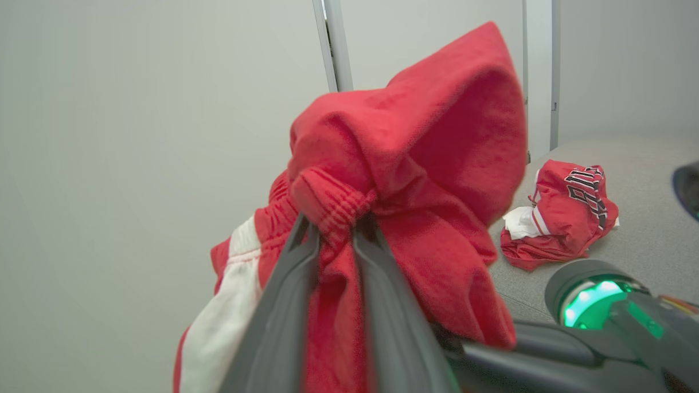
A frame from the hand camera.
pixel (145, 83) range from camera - 470 mm
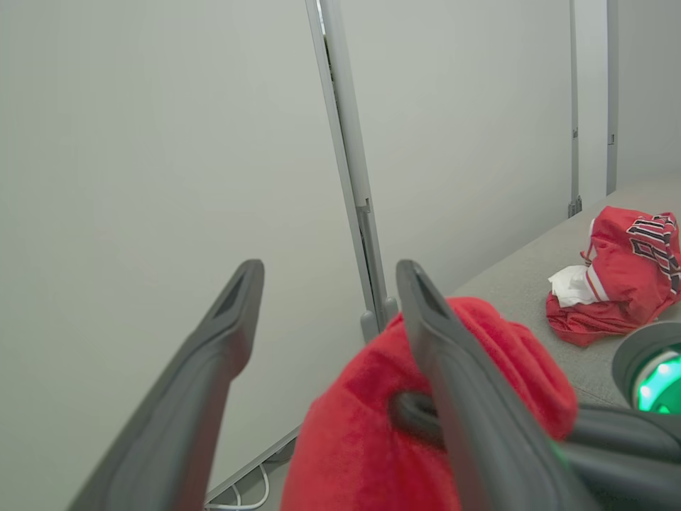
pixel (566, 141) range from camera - 1295 mm
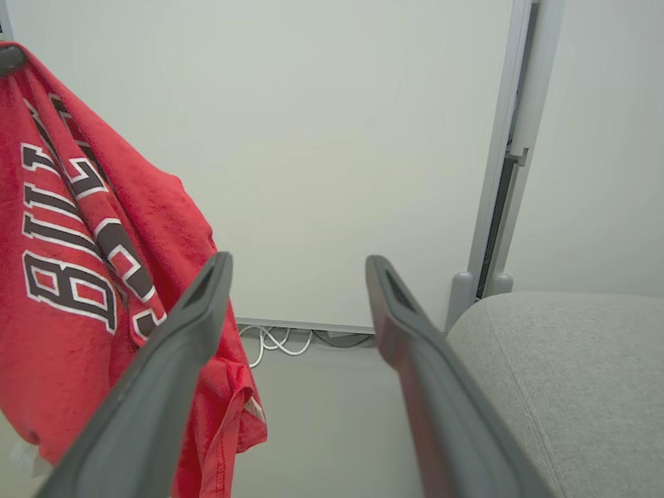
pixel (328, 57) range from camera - 613 mm
